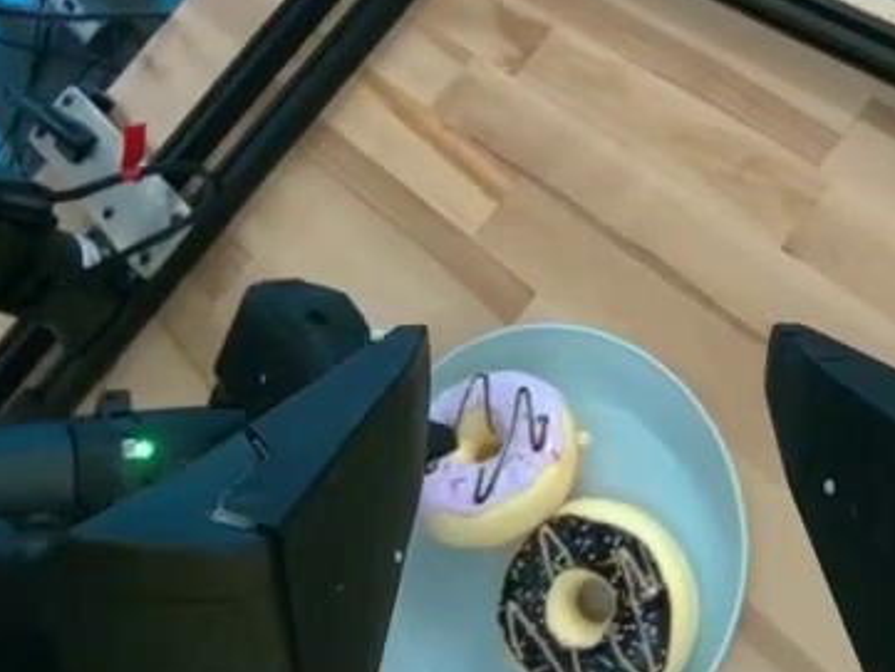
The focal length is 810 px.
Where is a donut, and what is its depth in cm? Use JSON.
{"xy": [601, 583], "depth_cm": 33.1}
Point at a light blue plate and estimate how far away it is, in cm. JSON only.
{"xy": [655, 459], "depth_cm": 36.2}
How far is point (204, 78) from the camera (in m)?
0.562
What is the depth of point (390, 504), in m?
0.084
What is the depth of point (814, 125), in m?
0.398
